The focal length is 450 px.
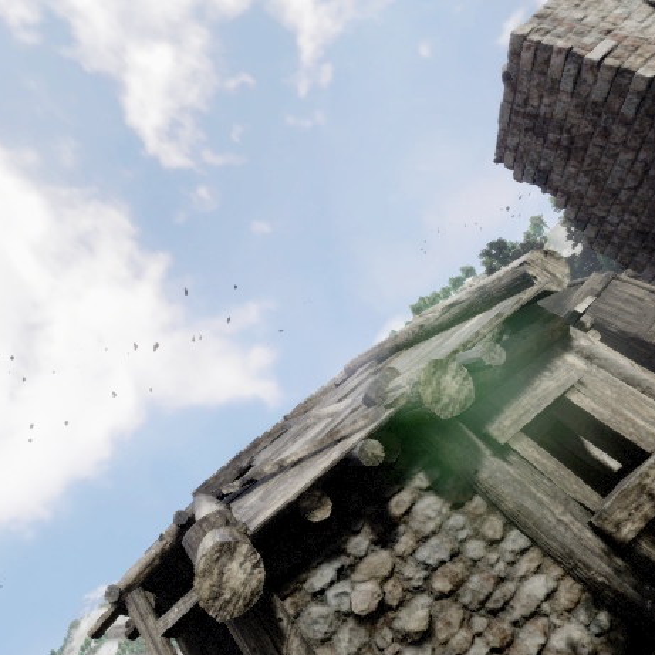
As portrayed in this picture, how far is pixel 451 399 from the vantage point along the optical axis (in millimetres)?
4301

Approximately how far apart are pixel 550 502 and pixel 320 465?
7.02 feet

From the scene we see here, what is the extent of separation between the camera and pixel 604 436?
5.08m

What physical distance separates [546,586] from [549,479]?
108cm

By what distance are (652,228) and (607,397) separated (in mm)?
11491

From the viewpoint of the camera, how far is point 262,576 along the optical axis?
3.32 meters

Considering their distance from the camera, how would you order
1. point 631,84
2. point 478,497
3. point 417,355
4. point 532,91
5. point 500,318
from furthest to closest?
1. point 532,91
2. point 631,84
3. point 417,355
4. point 500,318
5. point 478,497

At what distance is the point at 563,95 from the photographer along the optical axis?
13513 mm

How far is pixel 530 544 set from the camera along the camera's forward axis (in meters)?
4.10

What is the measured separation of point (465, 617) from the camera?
3.73 m

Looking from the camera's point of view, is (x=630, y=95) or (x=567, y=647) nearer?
(x=567, y=647)

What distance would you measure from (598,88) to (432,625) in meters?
13.5

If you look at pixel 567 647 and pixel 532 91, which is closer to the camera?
pixel 567 647

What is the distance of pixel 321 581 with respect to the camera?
393cm

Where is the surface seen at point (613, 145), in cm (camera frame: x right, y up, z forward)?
(753, 471, 1344)

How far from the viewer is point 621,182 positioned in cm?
1400

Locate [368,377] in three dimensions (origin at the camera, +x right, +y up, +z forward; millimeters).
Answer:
(735, -978, 8508)

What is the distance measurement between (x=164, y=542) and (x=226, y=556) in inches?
258

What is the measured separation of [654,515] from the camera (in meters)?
4.29

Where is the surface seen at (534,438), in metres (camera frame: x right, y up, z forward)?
(3.03, -1.68, 6.85)

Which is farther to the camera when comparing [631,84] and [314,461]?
[631,84]

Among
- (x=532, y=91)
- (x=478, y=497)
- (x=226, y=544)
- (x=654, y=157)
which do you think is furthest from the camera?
(x=532, y=91)

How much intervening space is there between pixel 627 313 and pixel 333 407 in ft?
64.4
